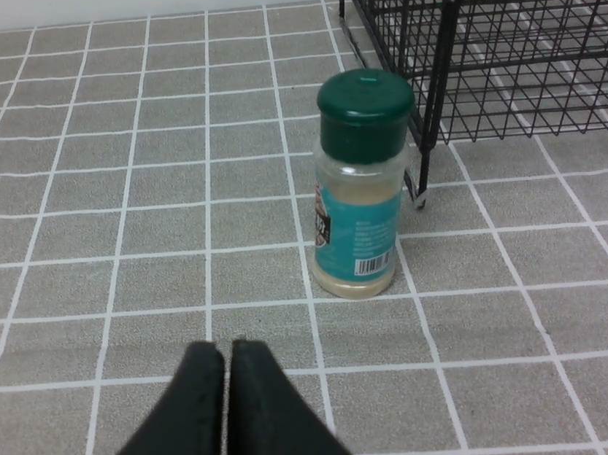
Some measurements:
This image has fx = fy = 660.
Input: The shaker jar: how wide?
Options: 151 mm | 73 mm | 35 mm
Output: 35 mm
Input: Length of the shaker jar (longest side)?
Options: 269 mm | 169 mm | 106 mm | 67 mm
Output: 106 mm
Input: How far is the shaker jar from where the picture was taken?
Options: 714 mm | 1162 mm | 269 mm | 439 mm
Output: 269 mm
